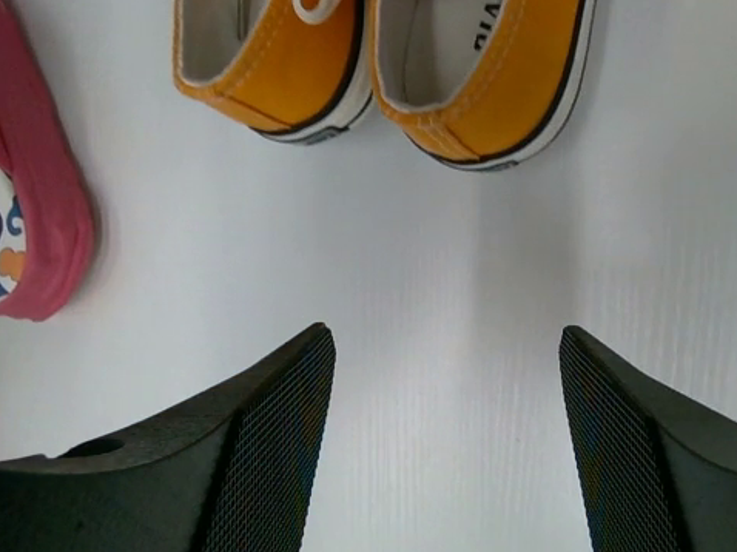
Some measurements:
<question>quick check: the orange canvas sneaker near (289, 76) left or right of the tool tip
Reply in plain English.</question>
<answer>From what I can see, left.</answer>
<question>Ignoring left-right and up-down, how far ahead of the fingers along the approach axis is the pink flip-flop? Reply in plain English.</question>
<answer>13.8 cm forward.</answer>
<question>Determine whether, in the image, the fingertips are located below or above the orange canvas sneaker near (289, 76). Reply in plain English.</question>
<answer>The fingertips appear below the orange canvas sneaker near (289, 76) in the image.</answer>
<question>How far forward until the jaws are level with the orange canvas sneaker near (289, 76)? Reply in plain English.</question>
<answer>Looks like 9.5 cm.</answer>
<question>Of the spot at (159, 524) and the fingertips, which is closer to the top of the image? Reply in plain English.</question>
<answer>The fingertips are nearer the top of the image than the spot at (159, 524).</answer>
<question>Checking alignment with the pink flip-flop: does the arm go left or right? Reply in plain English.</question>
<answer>It's left for the pink flip-flop.</answer>
